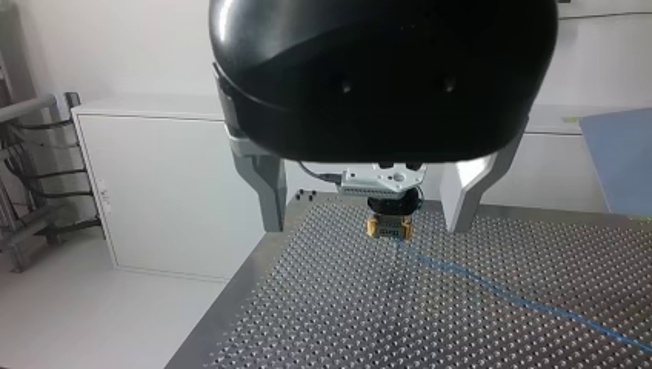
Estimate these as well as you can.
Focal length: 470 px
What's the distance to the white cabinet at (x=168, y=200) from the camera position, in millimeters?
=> About 1808 millimeters.
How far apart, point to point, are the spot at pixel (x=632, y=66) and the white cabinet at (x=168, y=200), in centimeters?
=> Roughly 166.4 centimeters.
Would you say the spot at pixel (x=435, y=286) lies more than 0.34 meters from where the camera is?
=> yes
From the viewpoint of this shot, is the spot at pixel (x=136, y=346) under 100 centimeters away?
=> no
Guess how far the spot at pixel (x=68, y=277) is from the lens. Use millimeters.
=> Its depth is about 2027 millimeters.
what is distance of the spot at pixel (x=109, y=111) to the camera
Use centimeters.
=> 168.8 centimeters from the camera.
